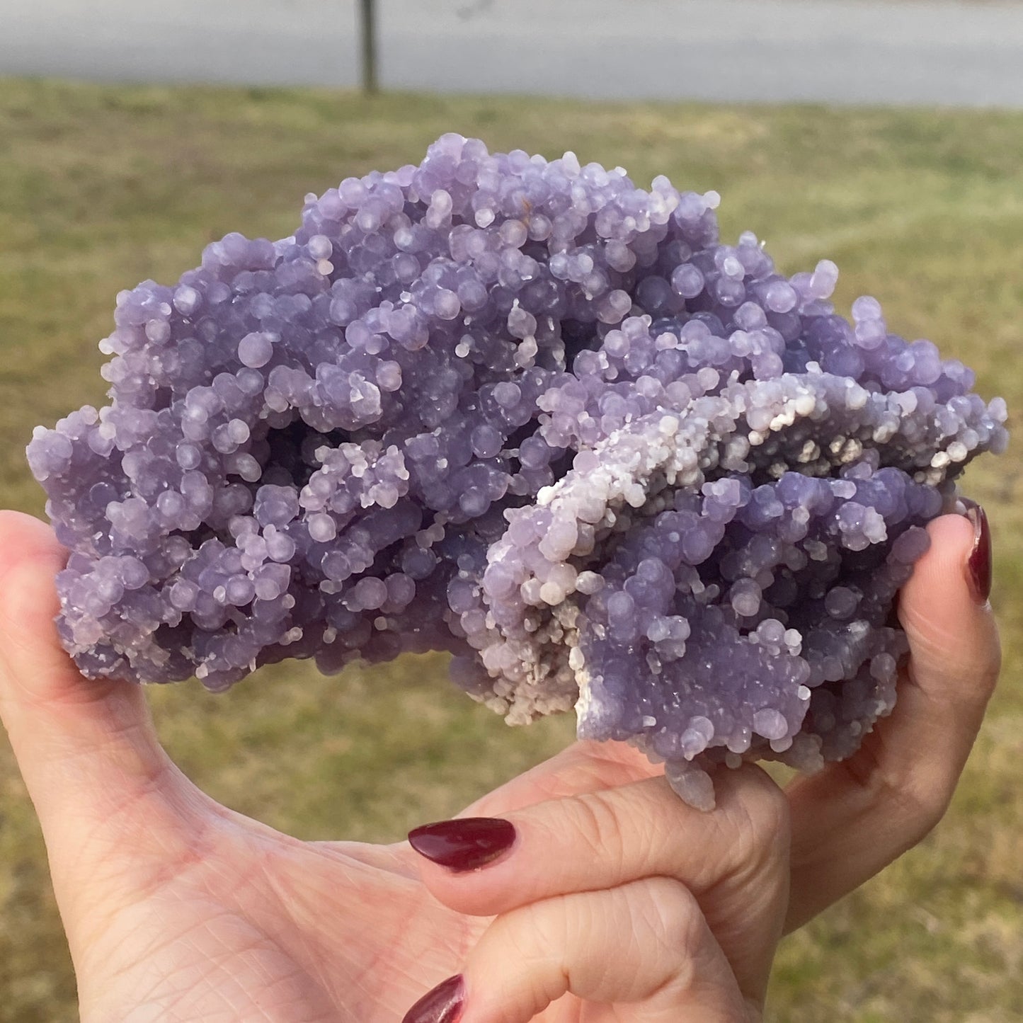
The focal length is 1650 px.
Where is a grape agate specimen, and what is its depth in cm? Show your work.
Location: (515, 464)
Edge pixels: (42, 427), (951, 499)
Size in the image = √((951 - 42)² + (499 - 427)²) = 912 px
Physical size ≈ 14.0 cm
Depth = focal length · physical size / size in the image = 1650 · 14.0 / 912 = 25.3 cm
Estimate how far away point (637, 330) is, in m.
0.254
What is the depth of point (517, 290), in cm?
25.4
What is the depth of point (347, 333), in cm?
25.0
